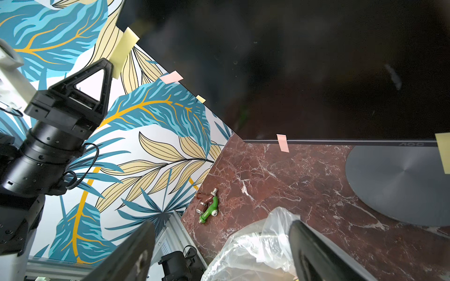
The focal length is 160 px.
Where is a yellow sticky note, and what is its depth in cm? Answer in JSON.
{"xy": [129, 40], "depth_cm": 25.1}
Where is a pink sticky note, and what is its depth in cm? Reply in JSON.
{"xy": [282, 137], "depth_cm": 35.3}
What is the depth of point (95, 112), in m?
0.234
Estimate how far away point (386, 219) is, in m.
0.324
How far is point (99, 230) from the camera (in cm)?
59.0
